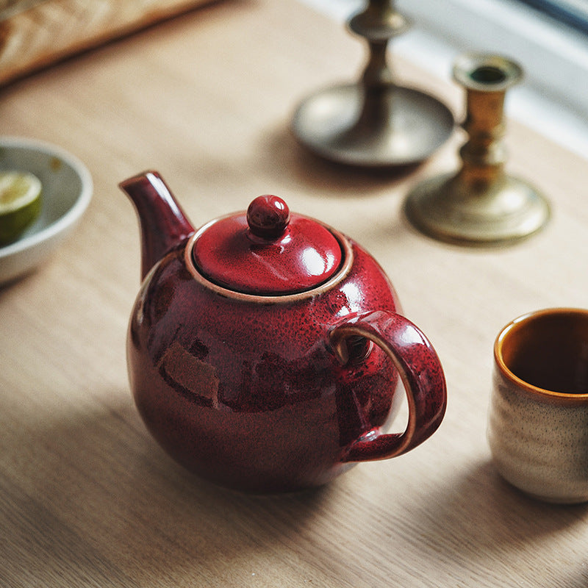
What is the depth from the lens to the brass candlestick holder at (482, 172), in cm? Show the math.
Edge pixels: (477, 54), (477, 244)
Real size across the line of sight ≈ 14.5 cm
Size in the image = 244 − 54 = 190 px
Focal length ≈ 1340 px
Distance from the camera = focal length × real size / size in the image = 1340 × 14.5 / 190 = 102.3 cm
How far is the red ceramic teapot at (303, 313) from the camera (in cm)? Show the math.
Edge pixels: (127, 370), (443, 370)
Real size across the line of sight ≈ 18.4 cm
Size in the image = 443 − 127 = 316 px
Distance from the camera = focal length × real size / size in the image = 1340 × 18.4 / 316 = 78.0 cm
